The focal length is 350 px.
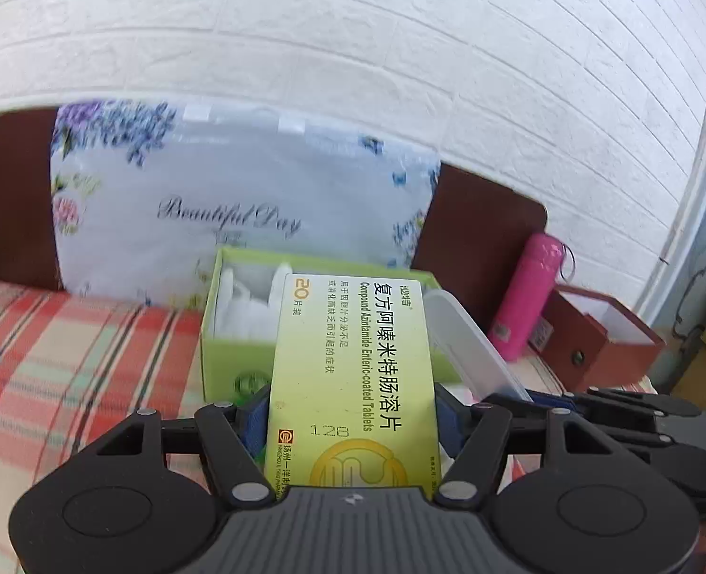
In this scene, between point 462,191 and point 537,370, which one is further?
point 537,370

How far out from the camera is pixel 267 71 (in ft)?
1.094

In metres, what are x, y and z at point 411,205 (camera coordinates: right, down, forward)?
(0.072, -0.101, 0.428)

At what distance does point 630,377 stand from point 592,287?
0.207 metres

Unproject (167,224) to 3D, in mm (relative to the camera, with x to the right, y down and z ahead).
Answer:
(-220, -76, 372)

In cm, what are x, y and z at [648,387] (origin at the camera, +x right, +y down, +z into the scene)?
(63.9, 20.7, 53.3)

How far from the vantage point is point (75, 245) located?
0.347 m

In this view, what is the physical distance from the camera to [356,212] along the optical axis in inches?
16.46

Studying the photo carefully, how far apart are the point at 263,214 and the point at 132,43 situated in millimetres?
277

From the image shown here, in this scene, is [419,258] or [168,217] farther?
[419,258]

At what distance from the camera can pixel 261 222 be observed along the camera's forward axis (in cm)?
39.8

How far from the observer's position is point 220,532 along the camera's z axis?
4.7 cm

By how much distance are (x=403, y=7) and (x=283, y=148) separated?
230 mm

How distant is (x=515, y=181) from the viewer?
1.521 ft

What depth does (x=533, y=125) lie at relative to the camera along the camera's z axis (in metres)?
0.422

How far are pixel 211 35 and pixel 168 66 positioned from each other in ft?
0.194

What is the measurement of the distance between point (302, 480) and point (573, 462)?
0.286 ft

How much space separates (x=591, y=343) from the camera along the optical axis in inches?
17.09

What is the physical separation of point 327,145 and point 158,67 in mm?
226

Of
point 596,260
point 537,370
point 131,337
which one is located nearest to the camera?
point 131,337

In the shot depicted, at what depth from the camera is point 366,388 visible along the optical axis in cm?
12.7

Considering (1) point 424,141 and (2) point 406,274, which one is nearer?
(1) point 424,141

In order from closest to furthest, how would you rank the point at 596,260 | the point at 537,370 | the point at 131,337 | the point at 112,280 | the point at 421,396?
the point at 421,396 → the point at 131,337 → the point at 112,280 → the point at 537,370 → the point at 596,260
